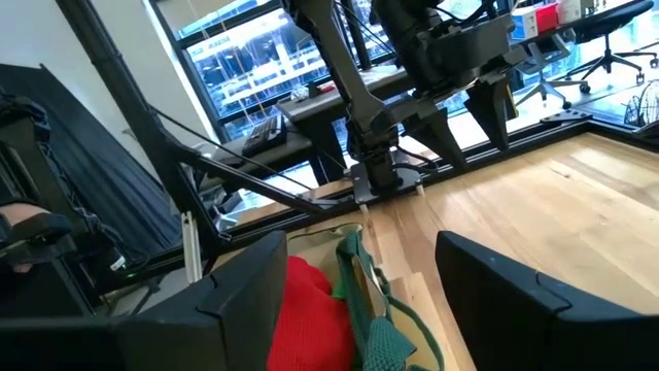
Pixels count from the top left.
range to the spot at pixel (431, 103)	13.0 inches
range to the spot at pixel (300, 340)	7.6 inches
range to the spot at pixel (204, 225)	25.1 inches
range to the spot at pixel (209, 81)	128.9 inches
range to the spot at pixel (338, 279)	10.0 inches
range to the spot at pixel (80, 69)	108.0 inches
